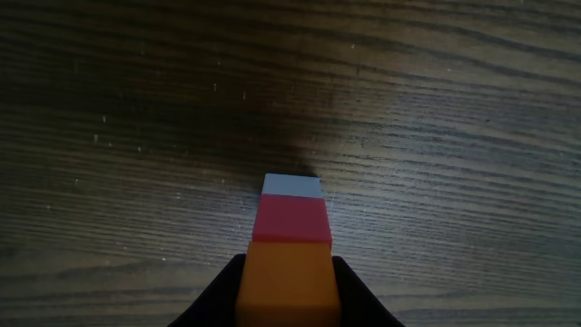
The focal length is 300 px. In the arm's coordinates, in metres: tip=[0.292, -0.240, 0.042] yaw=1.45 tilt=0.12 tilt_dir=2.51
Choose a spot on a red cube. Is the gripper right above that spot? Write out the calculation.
Red cube: pixel (290, 219)
Going straight down, the gripper lands at: (285, 198)
Error right in the image ≈ 0.002 m
Error up in the image ≈ 0.016 m, after correcting for the viewing angle (in raw pixels, the point is below the landing spot)
Image right, in the arm's axes = (cos(yaw), sin(yaw)) = (cos(1.45), sin(1.45)) = (0.121, 0.993)
Image up, in the arm's axes = (-sin(yaw), cos(yaw)) = (-0.993, 0.121)
Move = error right * image right + error up * image up = 0.002 * (0.121, 0.993) + 0.016 * (-0.993, 0.121) = (-0.016, 0.004) m
Target = tip + move = (0.292, -0.240) + (-0.016, 0.004) = (0.276, -0.236) m
Distance to move = sqrt((-0.016)^2 + 0.004^2) = 0.016 m
Lined up (within 0.02 m)? 0.016 < 0.02, so yes
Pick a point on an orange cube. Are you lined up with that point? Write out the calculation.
Orange cube: pixel (290, 291)
Going straight down, the gripper lands at: (285, 198)
Error right in the image ≈ 0.001 m
Error up in the image ≈ 0.013 m, after correcting for the viewing angle (in raw pixels, the point is below the landing spot)
Image right, in the arm's axes = (cos(yaw), sin(yaw)) = (cos(1.45), sin(1.45)) = (0.121, 0.993)
Image up, in the arm's axes = (-sin(yaw), cos(yaw)) = (-0.993, 0.121)
Move = error right * image right + error up * image up = 0.001 * (0.121, 0.993) + 0.013 * (-0.993, 0.121) = (-0.013, 0.003) m
Target = tip + move = (0.292, -0.240) + (-0.013, 0.003) = (0.279, -0.237) m
Distance to move = sqrt((-0.013)^2 + 0.003^2) = 0.013 m
Lined up (within 0.02 m)? 0.013 < 0.02, so yes
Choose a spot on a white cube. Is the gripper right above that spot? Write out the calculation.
White cube: pixel (292, 185)
Going straight down, the gripper lands at: (285, 198)
Error right in the image ≈ 0.004 m
Error up in the image ≈ 0.013 m
Image right, in the arm's axes = (cos(yaw), sin(yaw)) = (cos(1.45), sin(1.45)) = (0.121, 0.993)
Image up, in the arm's axes = (-sin(yaw), cos(yaw)) = (-0.993, 0.121)
Move = error right * image right + error up * image up = 0.004 * (0.121, 0.993) + 0.013 * (-0.993, 0.121) = (-0.012, 0.006) m
Target = tip + move = (0.292, -0.240) + (-0.012, 0.006) = (0.280, -0.234) m
Distance to move = sqrt((-0.012)^2 + 0.006^2) = 0.013 m
Lined up (within 0.02 m)? 0.013 < 0.02, so yes
